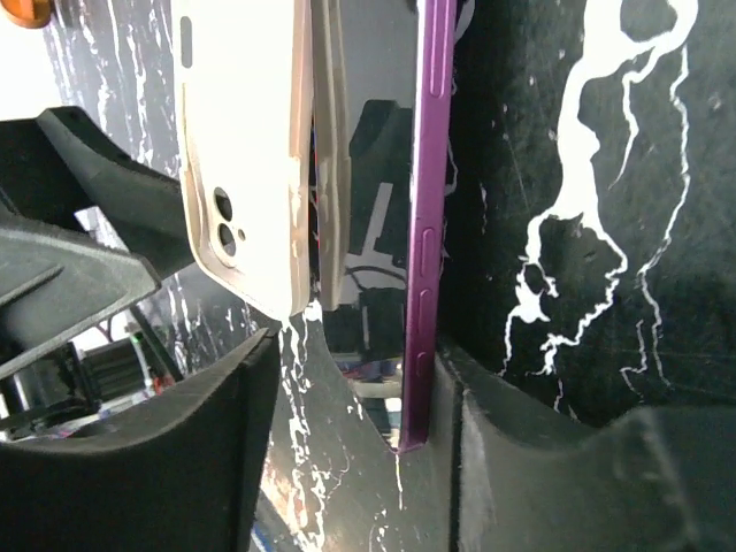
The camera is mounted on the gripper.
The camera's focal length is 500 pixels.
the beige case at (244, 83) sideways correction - Left: 4 cm
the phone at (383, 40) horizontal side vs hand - Right
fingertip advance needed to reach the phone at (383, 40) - 5 cm
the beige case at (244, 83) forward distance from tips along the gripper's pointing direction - 9 cm
